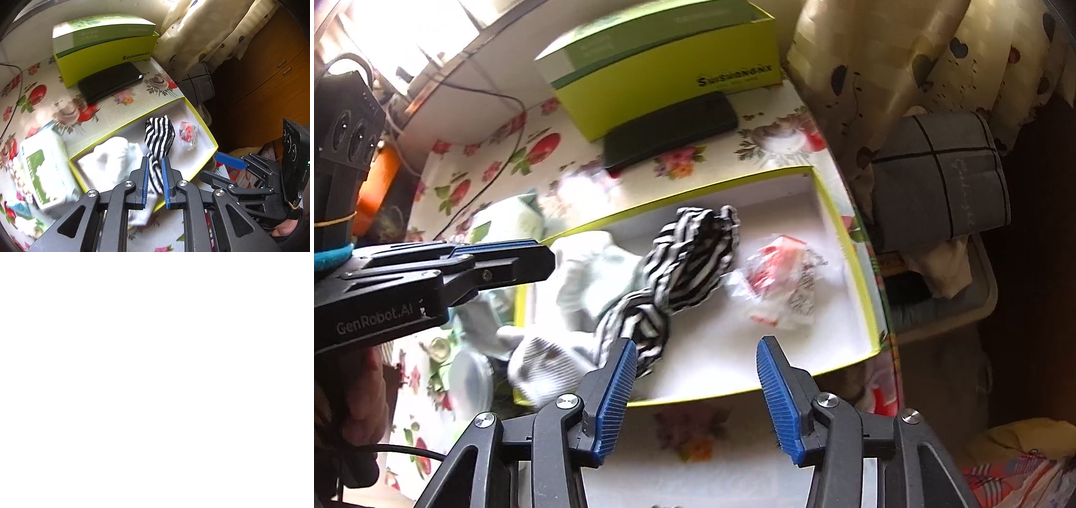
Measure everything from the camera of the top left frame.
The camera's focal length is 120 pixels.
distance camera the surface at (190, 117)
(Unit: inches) 11.5 in
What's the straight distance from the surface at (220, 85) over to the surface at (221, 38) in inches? 21.8 in
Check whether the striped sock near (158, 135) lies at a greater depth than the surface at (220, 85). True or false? False
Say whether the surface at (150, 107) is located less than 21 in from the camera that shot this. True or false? True
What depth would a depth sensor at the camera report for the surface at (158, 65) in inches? 13.4 in
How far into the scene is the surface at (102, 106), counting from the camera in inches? 9.5 in
